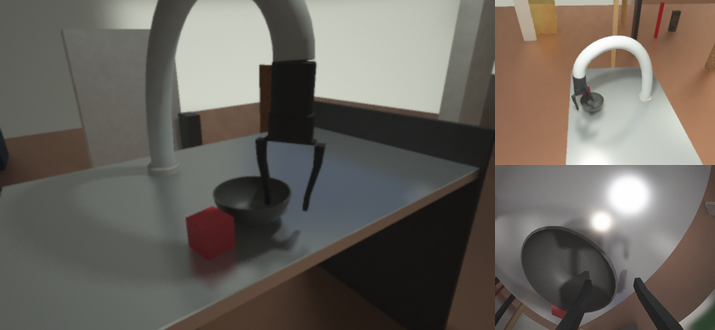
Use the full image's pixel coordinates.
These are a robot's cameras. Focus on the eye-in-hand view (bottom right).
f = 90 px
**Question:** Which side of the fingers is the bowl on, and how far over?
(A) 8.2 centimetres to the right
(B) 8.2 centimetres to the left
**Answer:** B

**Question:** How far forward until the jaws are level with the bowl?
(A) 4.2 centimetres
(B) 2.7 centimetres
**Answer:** A

